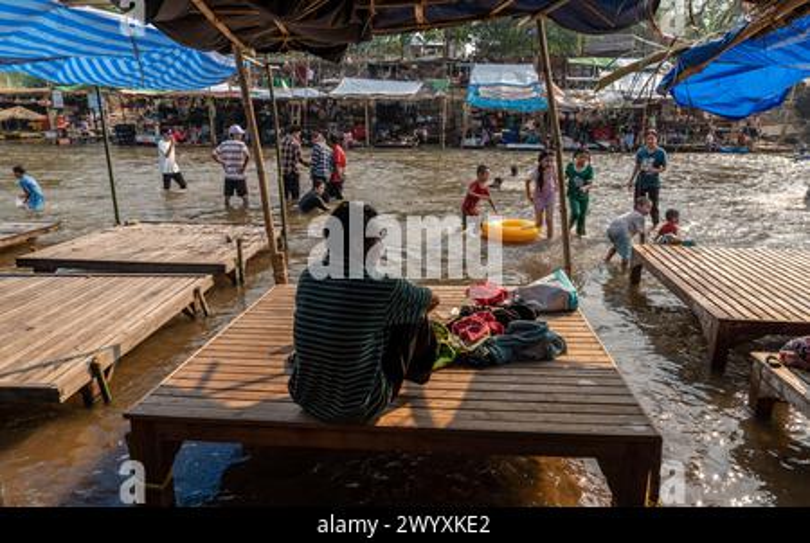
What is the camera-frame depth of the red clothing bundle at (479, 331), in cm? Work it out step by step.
Edge pixels: (455, 337), (496, 317)
True size parallel to the image plane ≈ 31.5 cm
Size in the image = √((496 − 455)² + (337 − 317)²) = 46 px
Focal length ≈ 620 px
Distance = focal length × true size / size in the image = 620 × 31.5 / 46 = 424.6 cm
